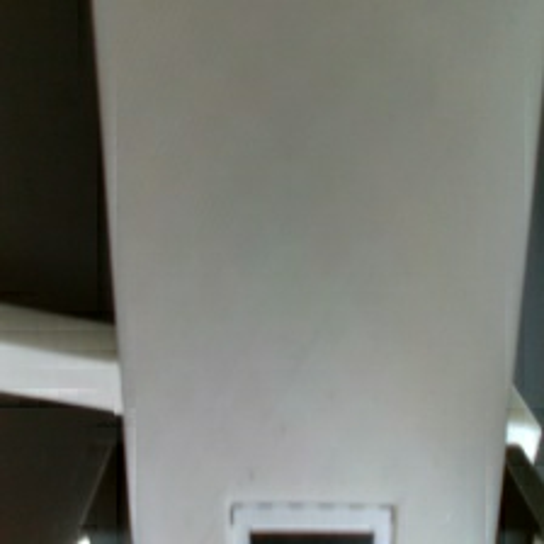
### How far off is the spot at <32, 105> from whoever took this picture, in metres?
Maybe 0.238 metres.

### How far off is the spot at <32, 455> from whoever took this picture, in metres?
Maybe 0.286 metres.

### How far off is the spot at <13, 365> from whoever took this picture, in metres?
Maybe 0.244 metres.

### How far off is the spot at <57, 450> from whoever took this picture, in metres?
Maybe 0.286 metres.

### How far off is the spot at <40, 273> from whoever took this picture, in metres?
Maybe 0.258 metres.

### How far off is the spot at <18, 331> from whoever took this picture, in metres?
Maybe 0.249 metres.

